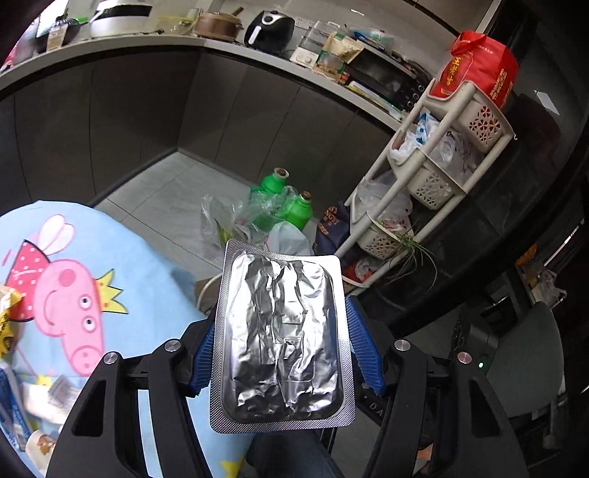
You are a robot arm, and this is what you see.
Question: Find the real distance, not the image one, between the white basket rack near (438, 161) and point (279, 148).
Answer: 86.0 centimeters.

Question: Pick the nearer of the white basket rack near (438, 161) and point (469, 336).
Answer: Point (469, 336).

Question: Is it point (178, 199) or the silver foil blister pack near (281, 340) that's closer to the camera?
Answer: The silver foil blister pack near (281, 340).

Question: Estimate, in the real 3D scene, the distance from the silver foil blister pack near (281, 340) to point (316, 160).
Answer: 117.8 centimeters.

Question: how far is point (178, 199) from point (311, 305) in real life
Answer: 118.3 centimeters.

Question: Now find how far point (209, 286) is from point (274, 312).
Answer: 30.8 centimeters.

Question: Of point (274, 312) and point (316, 160), which sits deeper in the scene?
Answer: Point (316, 160).

Question: Report the depth value at point (209, 286).
Answer: 37.9 centimeters.

